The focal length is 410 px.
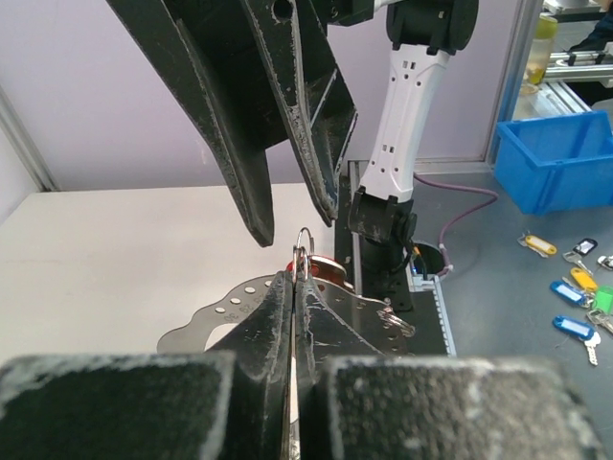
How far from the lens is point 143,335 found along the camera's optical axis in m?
0.612

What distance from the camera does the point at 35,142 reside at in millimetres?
916

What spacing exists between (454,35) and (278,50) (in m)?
0.386

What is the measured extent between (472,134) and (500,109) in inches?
2.81

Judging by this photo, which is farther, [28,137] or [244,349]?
[28,137]

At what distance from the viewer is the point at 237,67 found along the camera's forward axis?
0.188m

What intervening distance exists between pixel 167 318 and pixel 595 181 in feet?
2.424

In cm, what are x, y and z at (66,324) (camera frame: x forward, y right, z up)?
(64.0, -38.0, -14.9)

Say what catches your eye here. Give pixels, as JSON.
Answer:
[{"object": "blue bin", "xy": [576, 158]}, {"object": "keyring", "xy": [303, 251]}]

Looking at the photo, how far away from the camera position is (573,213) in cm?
73.4

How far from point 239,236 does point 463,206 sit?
0.422 meters

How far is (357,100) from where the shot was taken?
814mm

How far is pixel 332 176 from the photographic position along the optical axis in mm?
164

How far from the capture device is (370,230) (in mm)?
580

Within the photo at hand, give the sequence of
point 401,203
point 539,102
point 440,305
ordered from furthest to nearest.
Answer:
point 539,102
point 440,305
point 401,203

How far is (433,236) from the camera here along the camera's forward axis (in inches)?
28.39

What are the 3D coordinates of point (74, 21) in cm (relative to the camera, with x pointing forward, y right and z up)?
(74.0, -42.6, 38.2)

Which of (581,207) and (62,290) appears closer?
(62,290)
